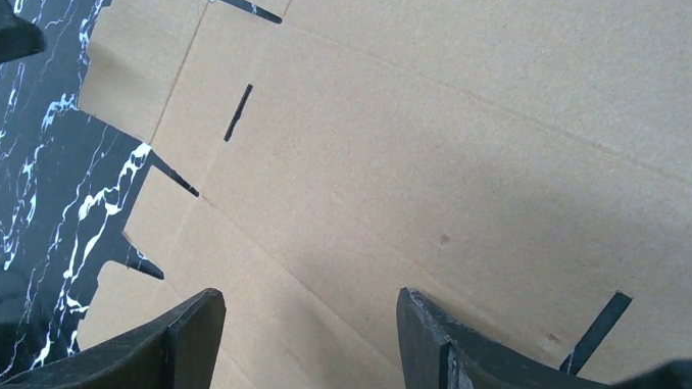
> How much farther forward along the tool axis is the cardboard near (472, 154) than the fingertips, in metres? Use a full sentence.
The axial distance from the jaws to the cardboard near (472, 154) is 0.034 m.
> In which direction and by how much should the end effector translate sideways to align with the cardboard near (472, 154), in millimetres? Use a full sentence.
The sideways correction needed to align the end effector with the cardboard near (472, 154) is 55 mm right.
